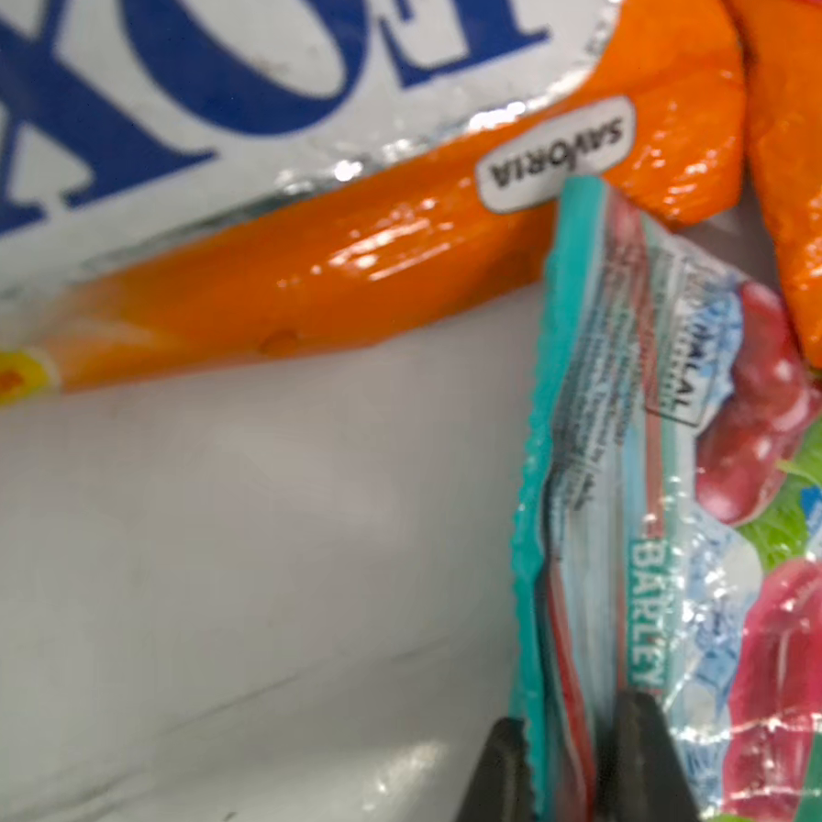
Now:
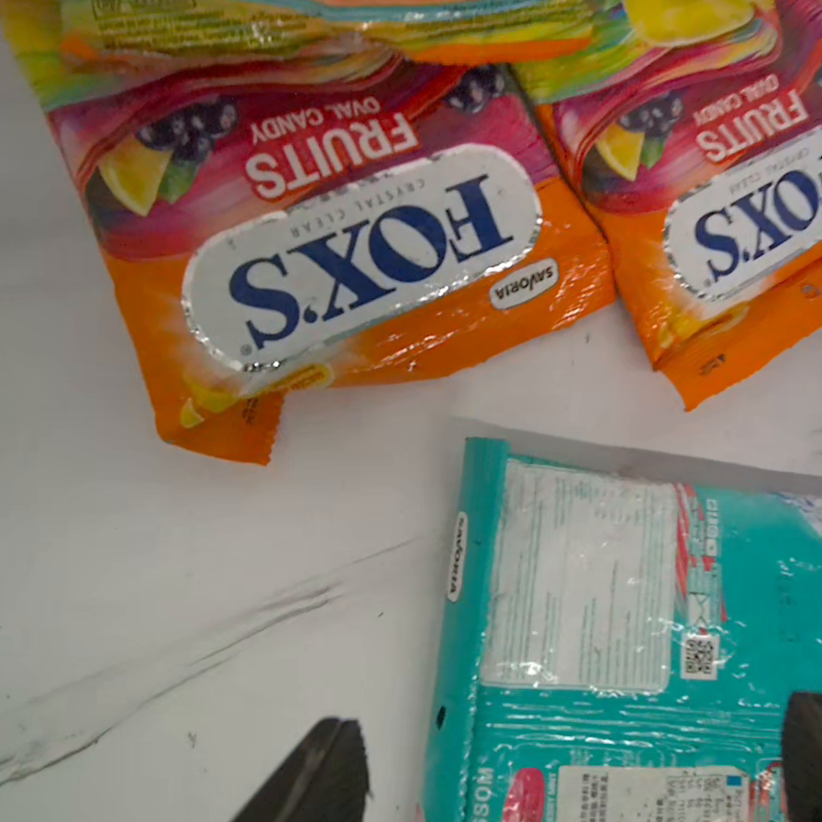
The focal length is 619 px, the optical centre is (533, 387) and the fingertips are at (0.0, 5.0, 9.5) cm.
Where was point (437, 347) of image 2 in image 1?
[348, 295]
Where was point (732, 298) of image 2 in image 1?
out of view
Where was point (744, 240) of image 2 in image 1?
out of view
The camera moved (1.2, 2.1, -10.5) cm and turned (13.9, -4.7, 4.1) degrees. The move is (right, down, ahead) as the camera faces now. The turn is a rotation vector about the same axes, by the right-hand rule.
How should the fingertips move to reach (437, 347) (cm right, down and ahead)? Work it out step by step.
Match in image 1: (348, 295)
Lens distortion: small
Without the rotation = (348, 295) rotated by (-13.9, 4.7, -4.1) degrees = (402, 458)
Disparity in y = 458 - 347 = 111 px
Pixels from centre = 458 - 387 = 71 px
Depth = (focal length * move down - pixels from centre * move ahead) / disparity = (619 * 2.1 - 71 * (-10.5)) / 111 = (1299.9 - (-745.5)) / 111 = 2045.4 / 111 = 18.4 cm
Right of the camera = (x - centre x) * depth / focal length = (437 - 533) * 18.4 / 619 = -2.9 cm
Down from the camera = (y - centre y) * depth / focal length = (347 - 387) * 18.4 / 619 = -1.2 cm
From the fingertips = (right, down, depth) - fingertips = (-2.9, -1.2, 18.4) - (0.0, 5.0, 9.5) = (-2.9, -6.2, 8.9) cm
Between the fingers? no
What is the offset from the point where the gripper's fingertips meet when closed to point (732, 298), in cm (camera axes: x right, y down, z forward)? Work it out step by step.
Match in image 1: out of view, so can't triangulate
Depth: about 20.2 cm
Right of the camera: about 6.5 cm
Down from the camera: about -2.7 cm
From the fingertips = (right, down, depth) - fingertips = (6.5, -2.7, 20.2) - (0.0, 5.0, 9.5) = (6.5, -7.7, 10.7) cm
Between the fingers? no
